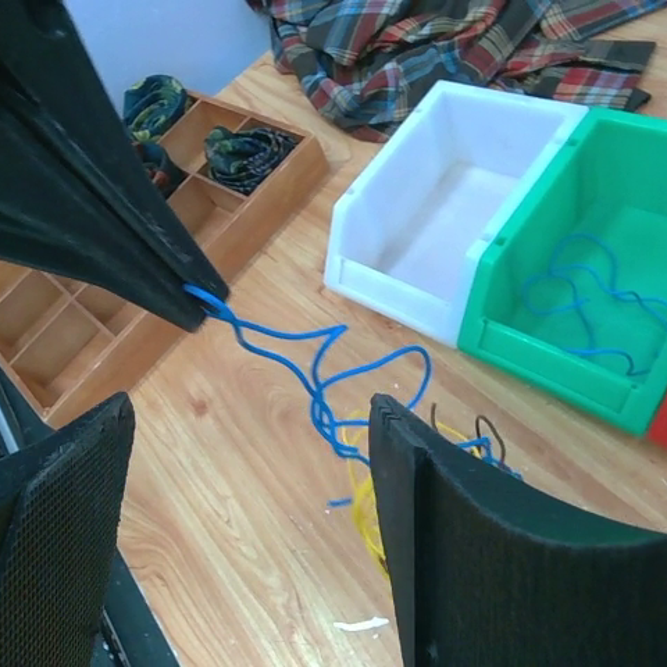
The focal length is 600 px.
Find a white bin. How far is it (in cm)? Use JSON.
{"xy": [427, 204], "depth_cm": 50.9}
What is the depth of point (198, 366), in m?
0.52
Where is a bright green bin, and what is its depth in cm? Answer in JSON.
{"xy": [656, 186], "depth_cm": 40.3}
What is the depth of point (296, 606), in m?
0.38
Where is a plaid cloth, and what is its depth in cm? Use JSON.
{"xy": [370, 52], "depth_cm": 61.9}
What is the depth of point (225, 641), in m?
0.39
